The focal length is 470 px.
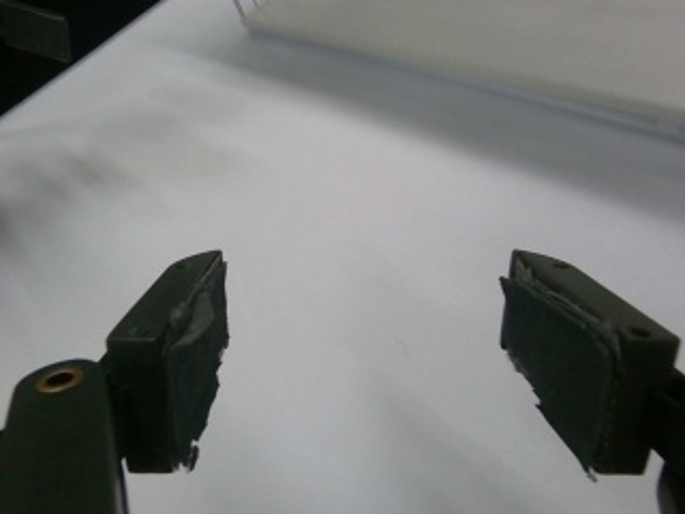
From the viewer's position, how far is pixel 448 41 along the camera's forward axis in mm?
279

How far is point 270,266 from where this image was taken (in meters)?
0.24

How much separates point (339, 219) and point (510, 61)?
0.410 feet

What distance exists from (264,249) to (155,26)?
1.198ft

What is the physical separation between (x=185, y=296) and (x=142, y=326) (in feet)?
0.04

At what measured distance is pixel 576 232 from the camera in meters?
0.20

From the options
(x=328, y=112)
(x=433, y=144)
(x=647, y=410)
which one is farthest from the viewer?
(x=328, y=112)

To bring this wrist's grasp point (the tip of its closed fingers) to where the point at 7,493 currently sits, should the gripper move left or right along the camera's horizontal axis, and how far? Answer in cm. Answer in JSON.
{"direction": "left", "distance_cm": 4.0}

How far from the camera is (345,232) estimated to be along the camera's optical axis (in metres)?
0.24

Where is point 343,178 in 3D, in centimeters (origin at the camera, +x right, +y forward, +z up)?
(0.0, 26.0, 4.4)

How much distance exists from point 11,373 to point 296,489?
18.5 cm

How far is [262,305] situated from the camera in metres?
0.23

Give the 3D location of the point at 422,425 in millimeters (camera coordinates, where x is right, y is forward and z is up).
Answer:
(29, 172, -62)

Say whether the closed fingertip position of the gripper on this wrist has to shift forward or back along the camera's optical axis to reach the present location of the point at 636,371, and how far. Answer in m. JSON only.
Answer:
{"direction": "back", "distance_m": 0.044}

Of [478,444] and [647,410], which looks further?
[478,444]

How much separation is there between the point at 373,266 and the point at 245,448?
9.7 centimetres

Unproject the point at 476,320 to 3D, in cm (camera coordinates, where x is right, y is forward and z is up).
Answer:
(5.4, 18.9, -2.5)

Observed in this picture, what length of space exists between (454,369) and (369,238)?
0.08 meters

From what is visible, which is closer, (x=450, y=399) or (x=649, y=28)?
(x=450, y=399)

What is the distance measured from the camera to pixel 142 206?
11.95 inches

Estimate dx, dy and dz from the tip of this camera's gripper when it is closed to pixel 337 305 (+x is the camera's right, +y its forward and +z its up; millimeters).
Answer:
(-8, 101, -16)

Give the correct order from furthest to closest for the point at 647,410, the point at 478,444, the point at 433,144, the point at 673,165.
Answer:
the point at 433,144, the point at 673,165, the point at 478,444, the point at 647,410

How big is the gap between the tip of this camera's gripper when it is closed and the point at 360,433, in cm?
8.9

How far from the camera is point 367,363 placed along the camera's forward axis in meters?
0.19

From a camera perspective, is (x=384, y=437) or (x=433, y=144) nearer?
(x=384, y=437)

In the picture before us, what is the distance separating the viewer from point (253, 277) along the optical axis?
239 mm

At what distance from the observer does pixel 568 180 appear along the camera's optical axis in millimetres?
213
